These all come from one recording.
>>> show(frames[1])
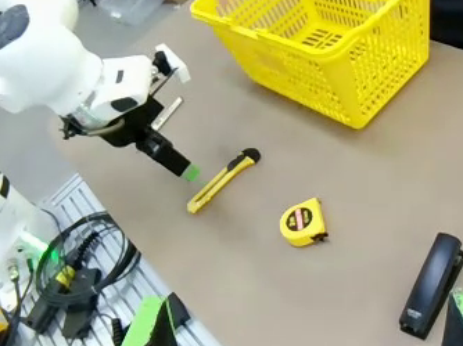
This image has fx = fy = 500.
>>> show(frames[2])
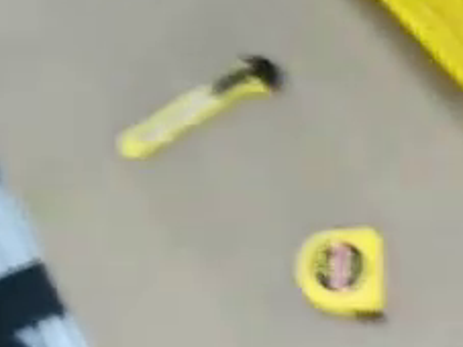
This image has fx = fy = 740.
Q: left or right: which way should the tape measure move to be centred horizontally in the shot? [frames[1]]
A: left
